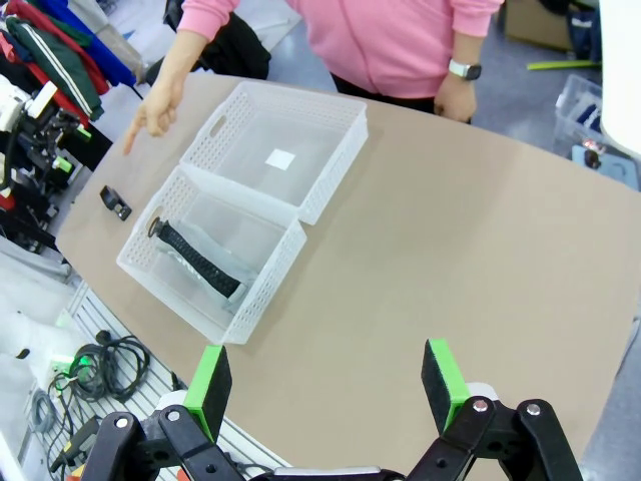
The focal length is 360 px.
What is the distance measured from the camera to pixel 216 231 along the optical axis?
0.633 m

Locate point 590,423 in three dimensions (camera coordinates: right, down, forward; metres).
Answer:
(0.348, 0.228, 0.338)

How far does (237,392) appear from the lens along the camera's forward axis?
1.652 ft

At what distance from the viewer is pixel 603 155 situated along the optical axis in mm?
913

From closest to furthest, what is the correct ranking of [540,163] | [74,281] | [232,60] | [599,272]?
[599,272] → [540,163] → [232,60] → [74,281]

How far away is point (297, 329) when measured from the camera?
0.517m

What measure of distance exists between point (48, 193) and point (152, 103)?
2.986 metres

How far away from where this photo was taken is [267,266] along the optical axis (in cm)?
48.8

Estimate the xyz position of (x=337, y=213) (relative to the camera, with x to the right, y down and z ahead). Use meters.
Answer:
(0.025, -0.052, 0.572)

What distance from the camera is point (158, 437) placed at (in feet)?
0.279

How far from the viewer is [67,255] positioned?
0.760 meters

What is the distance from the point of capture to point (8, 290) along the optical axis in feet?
4.400

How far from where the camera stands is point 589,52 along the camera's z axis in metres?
1.454

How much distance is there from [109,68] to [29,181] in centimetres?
194.9

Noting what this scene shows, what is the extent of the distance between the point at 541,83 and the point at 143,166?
6.422 feet

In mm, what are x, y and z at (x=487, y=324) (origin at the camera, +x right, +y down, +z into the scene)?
(218, 101, 439)

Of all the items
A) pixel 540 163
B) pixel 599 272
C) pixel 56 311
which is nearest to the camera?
pixel 599 272

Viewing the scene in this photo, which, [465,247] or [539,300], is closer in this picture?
[539,300]

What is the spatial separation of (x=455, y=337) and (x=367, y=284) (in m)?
0.145

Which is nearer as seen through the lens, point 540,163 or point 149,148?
point 540,163

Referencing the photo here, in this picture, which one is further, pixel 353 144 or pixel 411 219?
pixel 353 144

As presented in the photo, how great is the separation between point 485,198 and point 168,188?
541mm

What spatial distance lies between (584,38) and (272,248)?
208.1cm
